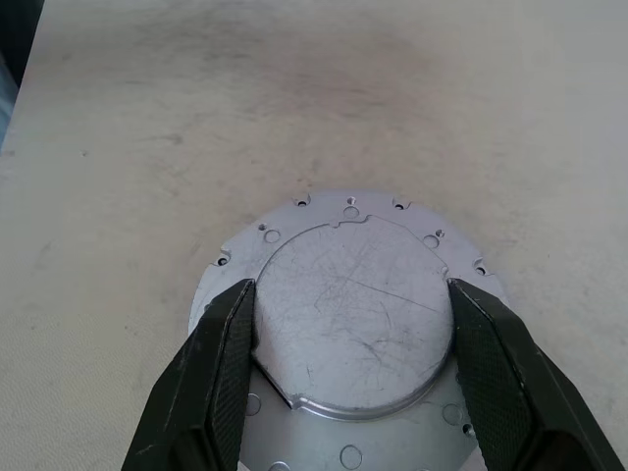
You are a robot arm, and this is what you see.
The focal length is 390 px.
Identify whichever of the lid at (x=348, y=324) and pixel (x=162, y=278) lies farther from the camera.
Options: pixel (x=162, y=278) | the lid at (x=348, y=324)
pixel (x=162, y=278)
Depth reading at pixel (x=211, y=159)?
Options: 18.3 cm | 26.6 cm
18.3 cm
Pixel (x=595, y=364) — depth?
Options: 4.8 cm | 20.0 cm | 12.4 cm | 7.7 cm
12.4 cm
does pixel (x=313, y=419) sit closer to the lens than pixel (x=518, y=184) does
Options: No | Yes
Yes
